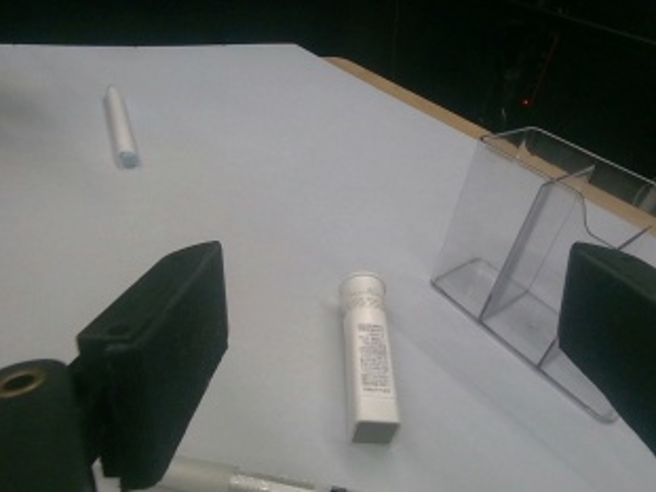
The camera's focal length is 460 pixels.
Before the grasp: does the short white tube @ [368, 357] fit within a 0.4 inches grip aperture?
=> no
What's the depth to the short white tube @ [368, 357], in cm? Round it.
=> 21 centimeters
